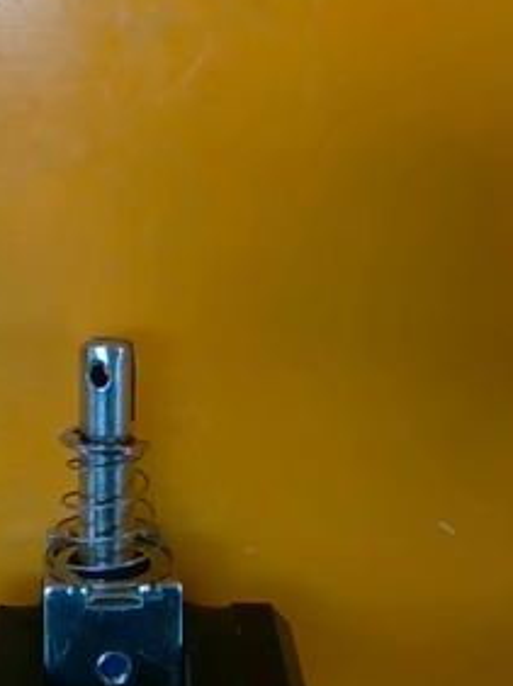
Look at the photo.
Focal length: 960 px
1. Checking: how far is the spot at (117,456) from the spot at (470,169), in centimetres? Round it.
I get 5 cm.
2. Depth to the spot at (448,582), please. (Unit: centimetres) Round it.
Depth: 12 cm.
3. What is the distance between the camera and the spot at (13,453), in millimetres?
106 mm or so.
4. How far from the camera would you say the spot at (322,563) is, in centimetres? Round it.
Depth: 11 cm.
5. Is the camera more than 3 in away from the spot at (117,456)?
Yes
